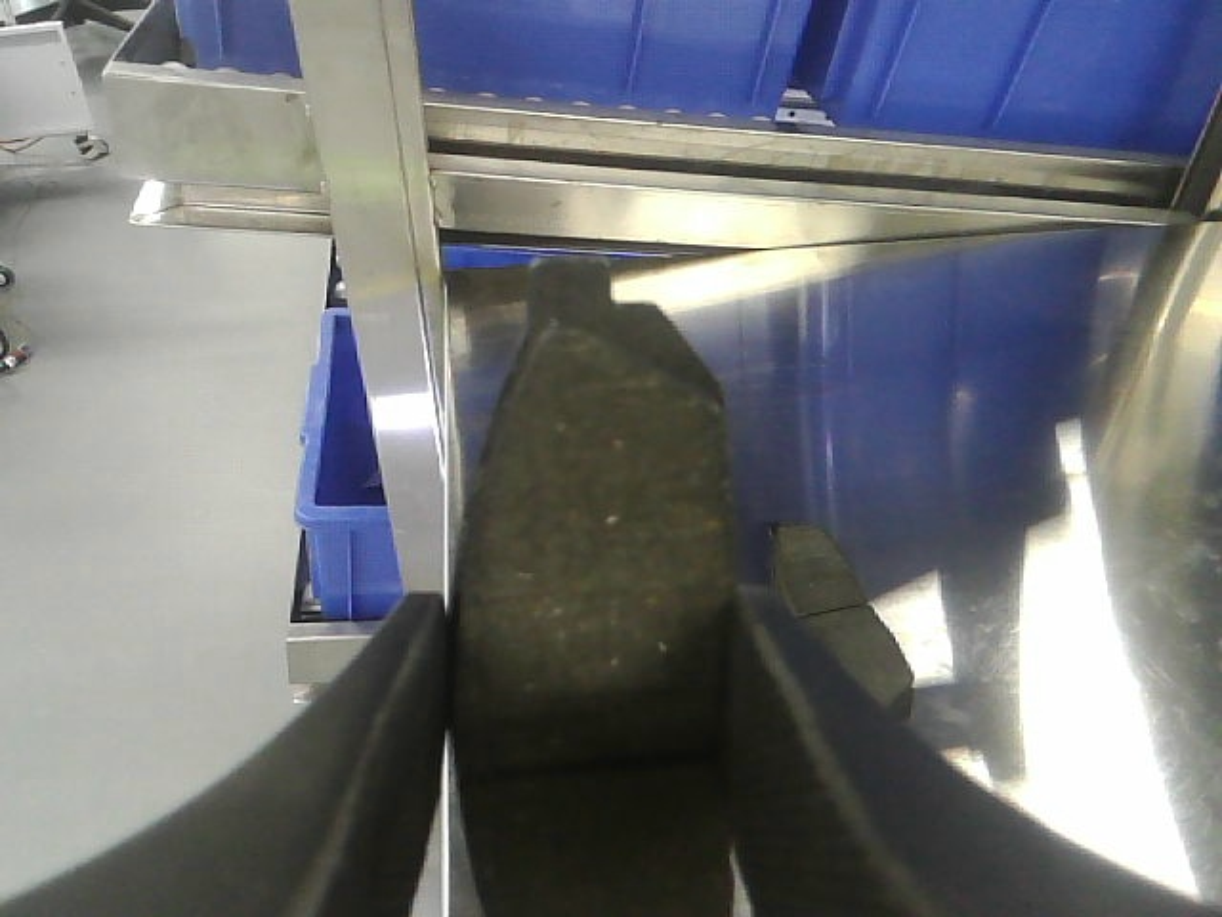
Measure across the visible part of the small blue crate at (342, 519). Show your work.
True span ≈ 26.4 cm
Edge pixels: (313, 368), (362, 619)
Span in the image = √((362 - 313)² + (619 - 368)²) = 256 px
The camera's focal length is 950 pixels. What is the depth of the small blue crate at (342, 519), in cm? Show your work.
Distance from the camera = focal length · true span / span in the image = 950 · 26.4 / 256 = 98.0 cm
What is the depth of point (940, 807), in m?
0.072
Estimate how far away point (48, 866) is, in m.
1.087
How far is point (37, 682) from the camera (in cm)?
126.9
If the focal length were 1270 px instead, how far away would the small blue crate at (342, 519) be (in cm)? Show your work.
Distance from the camera = focal length · true span / span in the image = 1270 · 26.4 / 256 = 131.0 cm
